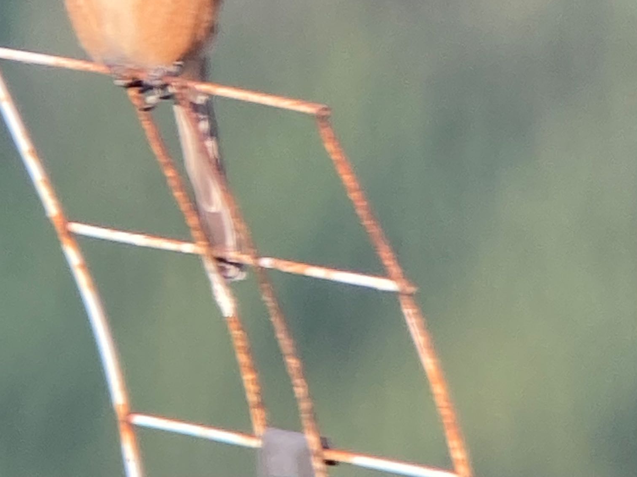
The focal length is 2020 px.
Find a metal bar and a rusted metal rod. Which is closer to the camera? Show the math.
Metal bar: at (208, 266), depth ≈ 72.3 cm
Rusted metal rod: at (236, 255), depth ≈ 65.4 cm
Comparison: 65.4 < 72.3
Closer to the camera: rusted metal rod
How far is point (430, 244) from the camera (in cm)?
99.2
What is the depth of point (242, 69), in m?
0.981
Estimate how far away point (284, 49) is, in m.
0.978
